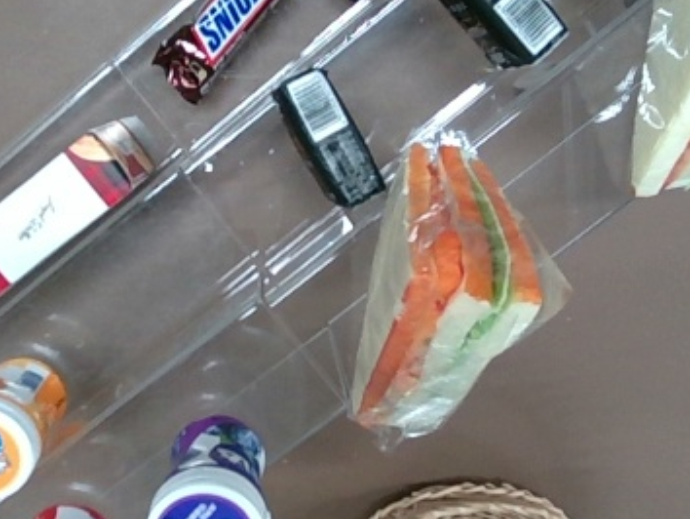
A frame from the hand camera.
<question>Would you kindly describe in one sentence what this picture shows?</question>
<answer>Wrapped sandwiches, a chocolate bar, dark boxes with barcodes and some bottles are on or around a clear plastic stand, with the edge of a woven basket at the bottom.</answer>
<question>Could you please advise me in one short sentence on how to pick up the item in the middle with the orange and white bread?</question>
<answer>Grip it gently by its sides so the soft bread and filling aren't squashed.</answer>
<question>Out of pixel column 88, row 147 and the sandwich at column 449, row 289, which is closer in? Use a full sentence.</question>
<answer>In the depth comparison of pixel column 88, row 147 and the sandwich at column 449, row 289, the closer one is the sandwich at column 449, row 289.</answer>
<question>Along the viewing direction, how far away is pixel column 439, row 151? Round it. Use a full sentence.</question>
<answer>The camera is separated from pixel column 439, row 151 by 0.38 metres.</answer>
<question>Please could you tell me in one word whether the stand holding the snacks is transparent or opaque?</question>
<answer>Transparent</answer>
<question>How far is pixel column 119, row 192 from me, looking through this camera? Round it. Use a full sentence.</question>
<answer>Pixel column 119, row 192 appears at a camera distance of 0.41 metres.</answer>
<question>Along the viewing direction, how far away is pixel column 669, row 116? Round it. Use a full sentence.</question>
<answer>Pixel column 669, row 116 sits 0.35 metres from the camera.</answer>
